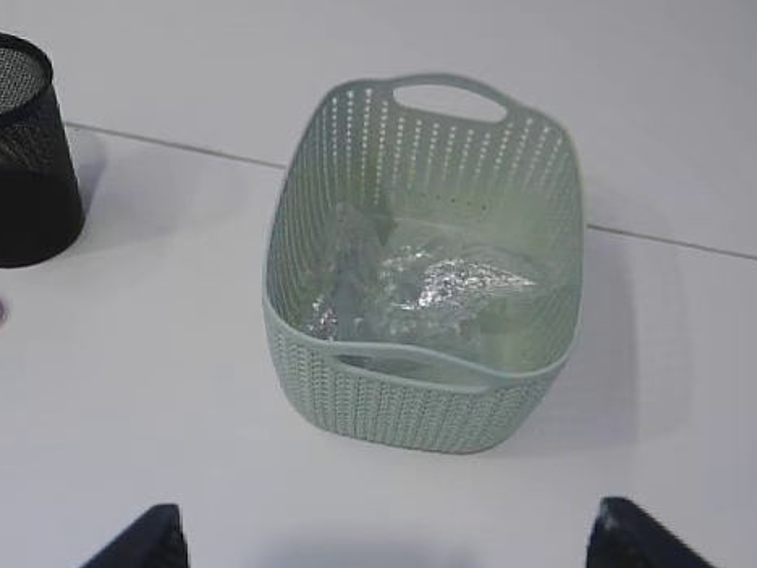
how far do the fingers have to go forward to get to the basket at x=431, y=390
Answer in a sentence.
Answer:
In the gripper's forward direction, the gap from the tips to the basket at x=431, y=390 measures 219 mm.
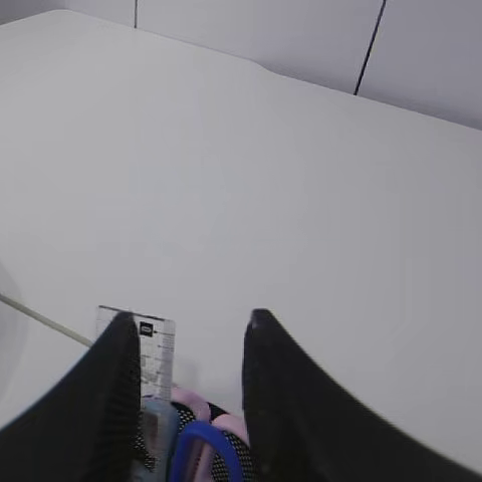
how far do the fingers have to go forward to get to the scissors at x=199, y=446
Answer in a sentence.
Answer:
In the gripper's forward direction, the gap from the tips to the scissors at x=199, y=446 measures 30 mm.
